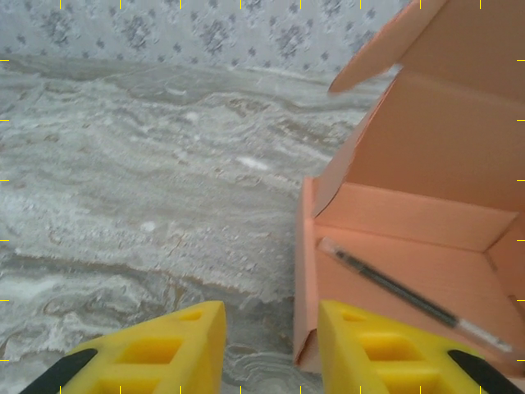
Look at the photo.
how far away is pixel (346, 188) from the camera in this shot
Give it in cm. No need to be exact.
About 20 centimetres.
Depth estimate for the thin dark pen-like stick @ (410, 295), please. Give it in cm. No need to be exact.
About 19 centimetres.
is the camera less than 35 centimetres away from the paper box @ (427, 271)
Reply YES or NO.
YES.
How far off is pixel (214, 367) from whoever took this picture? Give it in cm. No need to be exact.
About 8 centimetres.
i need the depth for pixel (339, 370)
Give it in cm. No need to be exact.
About 7 centimetres.
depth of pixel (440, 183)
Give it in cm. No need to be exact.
About 19 centimetres.
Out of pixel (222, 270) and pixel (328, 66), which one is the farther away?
Pixel (328, 66).
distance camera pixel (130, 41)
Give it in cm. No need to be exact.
About 49 centimetres.
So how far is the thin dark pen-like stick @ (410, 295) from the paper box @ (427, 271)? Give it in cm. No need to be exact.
About 3 centimetres.
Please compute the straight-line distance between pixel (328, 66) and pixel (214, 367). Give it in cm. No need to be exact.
About 52 centimetres.
